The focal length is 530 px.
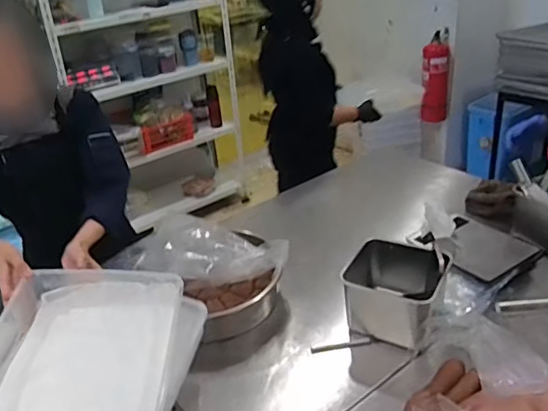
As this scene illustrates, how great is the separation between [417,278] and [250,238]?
0.363m

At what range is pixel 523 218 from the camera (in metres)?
1.243

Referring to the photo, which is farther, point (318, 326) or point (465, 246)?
point (465, 246)

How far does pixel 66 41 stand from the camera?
2.446 m

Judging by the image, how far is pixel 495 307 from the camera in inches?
41.69

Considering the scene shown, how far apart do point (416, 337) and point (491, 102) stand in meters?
2.049

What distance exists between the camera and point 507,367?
0.745m

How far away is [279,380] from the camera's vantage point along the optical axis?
94.1 centimetres

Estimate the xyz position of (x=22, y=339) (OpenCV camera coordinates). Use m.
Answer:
(-0.420, 0.224, 0.867)

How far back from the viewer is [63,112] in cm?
121.0

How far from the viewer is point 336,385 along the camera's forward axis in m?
0.941

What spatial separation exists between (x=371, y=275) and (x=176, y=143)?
1.887 m

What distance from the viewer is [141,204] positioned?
2.815 m

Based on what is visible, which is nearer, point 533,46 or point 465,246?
point 465,246

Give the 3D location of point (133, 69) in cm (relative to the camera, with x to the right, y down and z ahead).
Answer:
(-71.0, -68.4, 259.7)

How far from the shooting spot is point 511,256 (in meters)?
1.216

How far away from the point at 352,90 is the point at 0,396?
5.565 feet

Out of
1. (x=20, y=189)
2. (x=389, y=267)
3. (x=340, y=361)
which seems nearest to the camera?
(x=340, y=361)

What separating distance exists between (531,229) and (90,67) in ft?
6.712

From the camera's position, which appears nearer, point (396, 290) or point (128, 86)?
point (396, 290)

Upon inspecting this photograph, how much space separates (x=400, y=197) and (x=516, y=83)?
116.4cm

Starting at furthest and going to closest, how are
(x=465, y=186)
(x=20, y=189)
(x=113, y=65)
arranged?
(x=113, y=65) → (x=465, y=186) → (x=20, y=189)

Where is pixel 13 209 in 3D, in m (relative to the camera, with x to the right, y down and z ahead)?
(-0.650, 0.009, 1.285)
